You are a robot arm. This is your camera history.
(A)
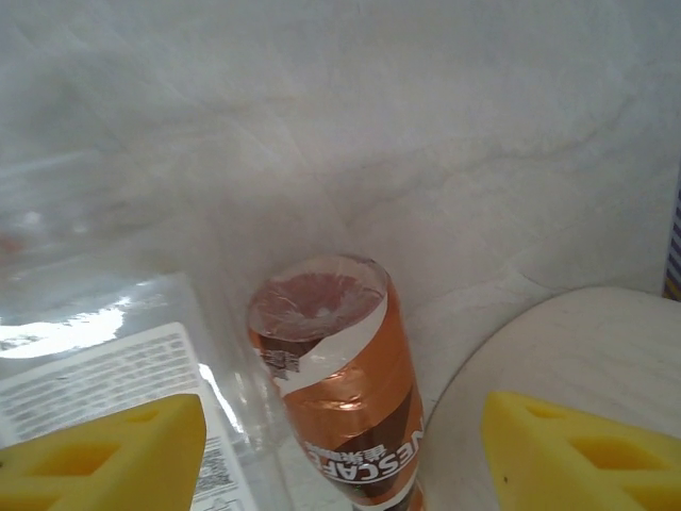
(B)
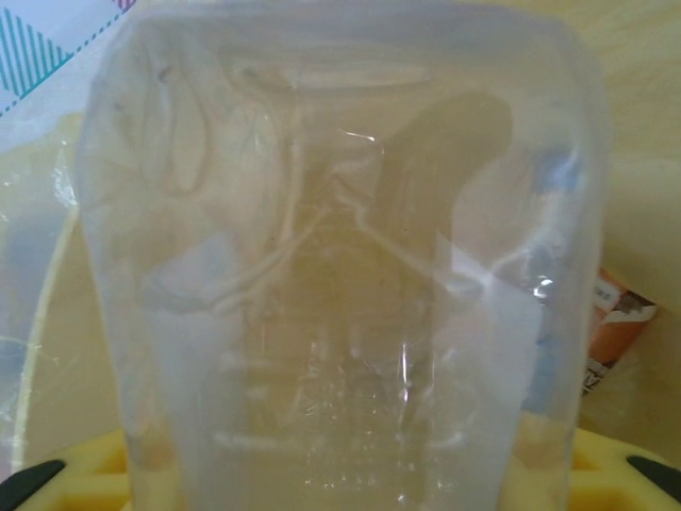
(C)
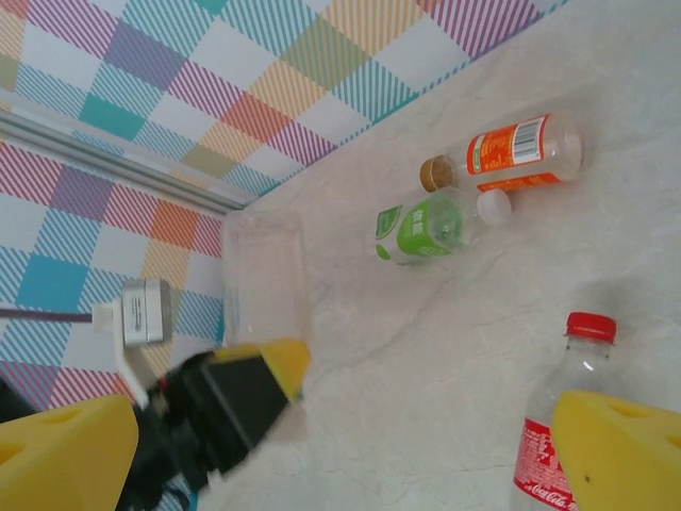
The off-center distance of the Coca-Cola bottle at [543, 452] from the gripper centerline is 5.2 inches right.
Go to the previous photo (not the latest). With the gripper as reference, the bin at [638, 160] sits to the right.
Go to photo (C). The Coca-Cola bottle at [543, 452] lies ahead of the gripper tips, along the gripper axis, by 4.6 inches.
